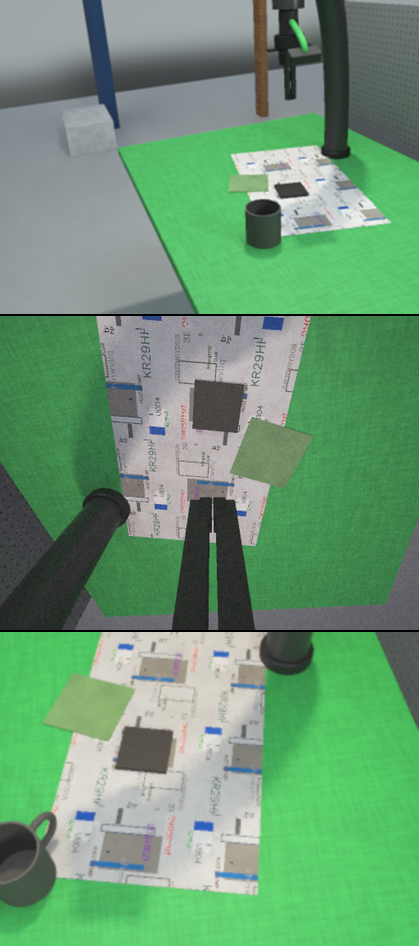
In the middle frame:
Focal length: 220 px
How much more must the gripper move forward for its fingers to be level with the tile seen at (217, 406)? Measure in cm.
24.4cm.
